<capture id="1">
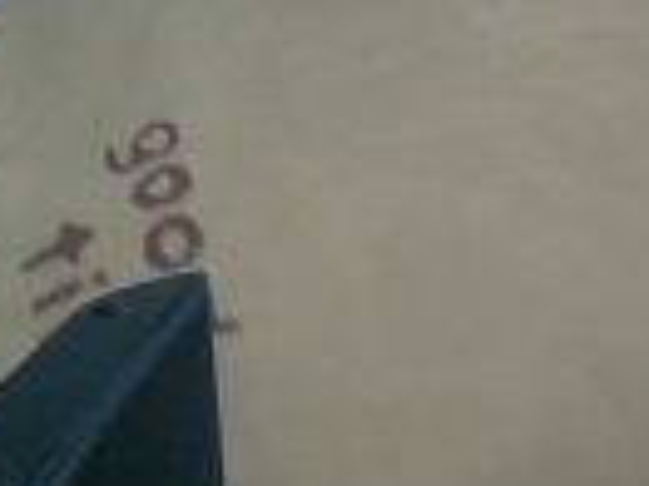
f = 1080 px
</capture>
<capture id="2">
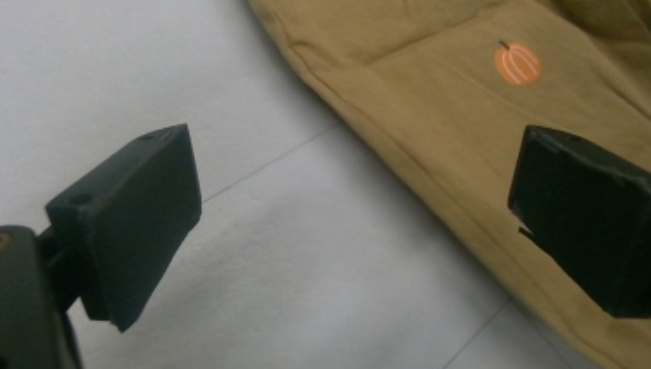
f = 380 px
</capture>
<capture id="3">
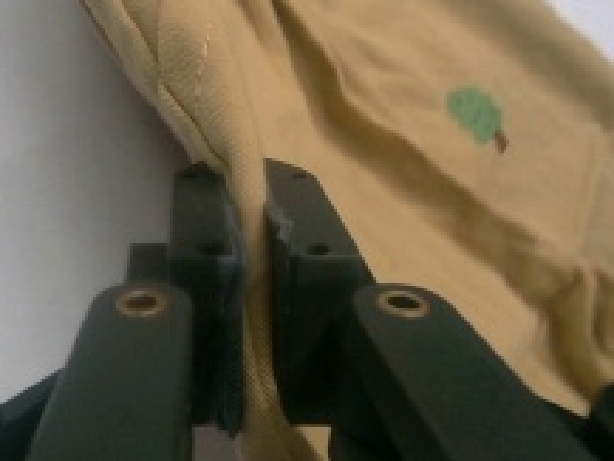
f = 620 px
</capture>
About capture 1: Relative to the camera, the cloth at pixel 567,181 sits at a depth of 16.1 cm.
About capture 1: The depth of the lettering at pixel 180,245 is 16.9 cm.
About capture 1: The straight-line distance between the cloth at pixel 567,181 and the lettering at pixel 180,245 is 5.9 cm.
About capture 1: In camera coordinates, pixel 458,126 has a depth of 17.0 cm.
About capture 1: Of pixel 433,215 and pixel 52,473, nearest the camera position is pixel 52,473.
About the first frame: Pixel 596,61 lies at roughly 17.1 cm from the camera.
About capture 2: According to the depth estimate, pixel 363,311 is 12.8 cm from the camera.
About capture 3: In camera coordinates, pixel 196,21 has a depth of 11.3 cm.
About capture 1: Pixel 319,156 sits 17.2 cm from the camera.
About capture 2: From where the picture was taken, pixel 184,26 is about 16.4 cm away.
